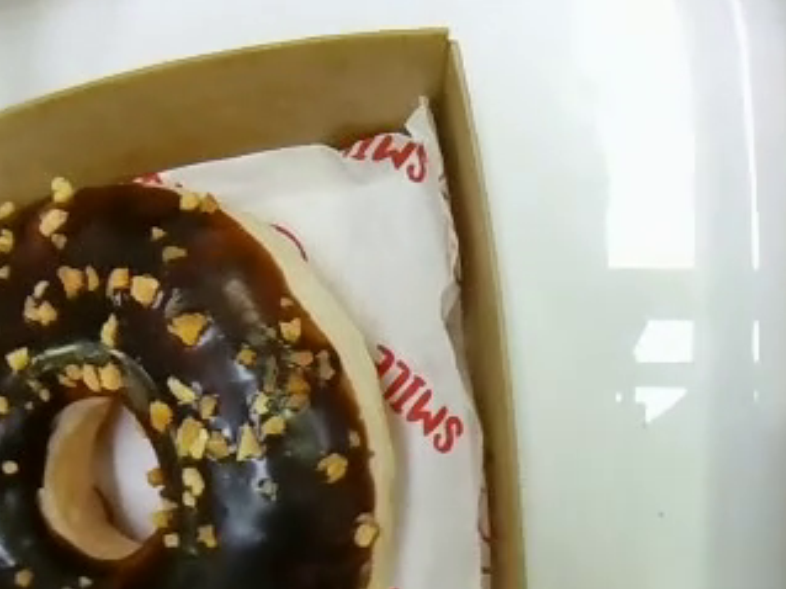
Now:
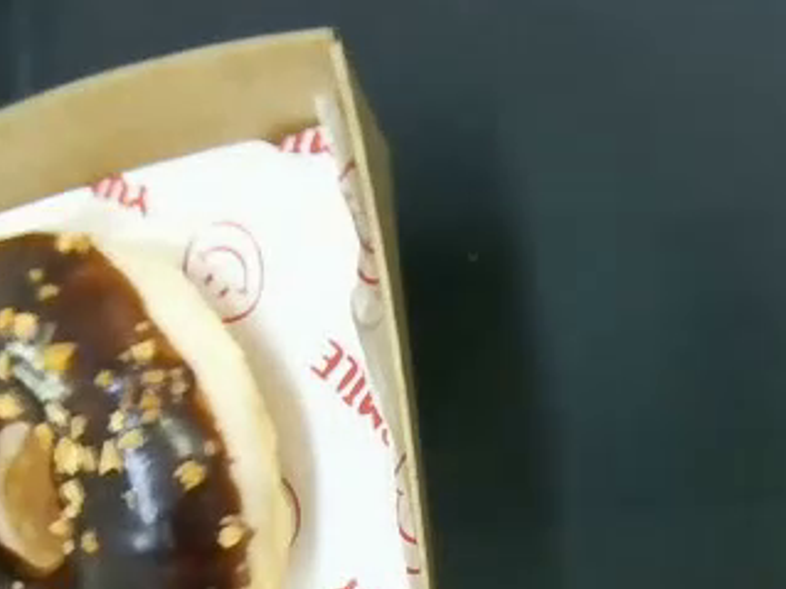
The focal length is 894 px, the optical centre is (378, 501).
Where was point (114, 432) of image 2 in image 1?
moved
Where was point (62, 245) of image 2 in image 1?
moved
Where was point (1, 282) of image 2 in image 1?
moved
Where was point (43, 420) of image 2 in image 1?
moved
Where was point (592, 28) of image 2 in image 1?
out of view
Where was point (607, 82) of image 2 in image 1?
out of view
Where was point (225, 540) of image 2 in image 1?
moved
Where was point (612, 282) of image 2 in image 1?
out of view
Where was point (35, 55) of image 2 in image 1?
out of view
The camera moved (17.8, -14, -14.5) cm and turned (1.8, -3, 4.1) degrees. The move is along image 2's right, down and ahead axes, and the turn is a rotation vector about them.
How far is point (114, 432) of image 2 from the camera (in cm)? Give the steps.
Match in image 1: it moved, so can't triangulate
Depth: about 12.3 cm
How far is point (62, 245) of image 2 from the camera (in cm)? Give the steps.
Match in image 1: it moved, so can't triangulate
Depth: about 12.8 cm
